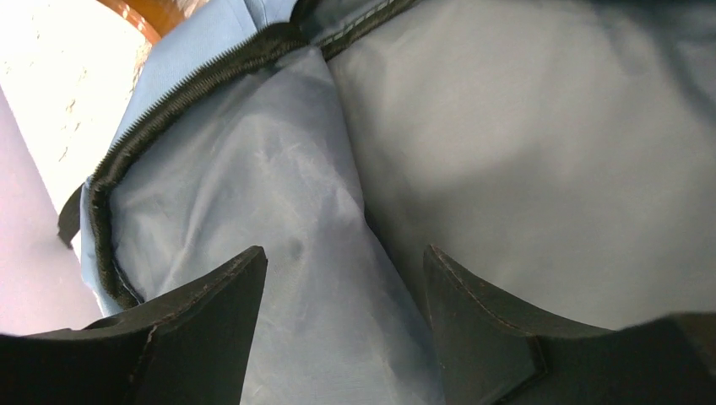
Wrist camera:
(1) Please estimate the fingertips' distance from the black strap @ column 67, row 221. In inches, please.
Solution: Close to 16.8in.
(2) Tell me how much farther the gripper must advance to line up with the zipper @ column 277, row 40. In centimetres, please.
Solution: About 9.8cm.
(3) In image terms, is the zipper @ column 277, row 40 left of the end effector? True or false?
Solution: True.
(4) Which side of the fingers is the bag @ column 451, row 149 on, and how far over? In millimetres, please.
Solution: Close to 55mm to the right.
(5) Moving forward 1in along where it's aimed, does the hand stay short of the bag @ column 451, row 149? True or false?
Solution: True.
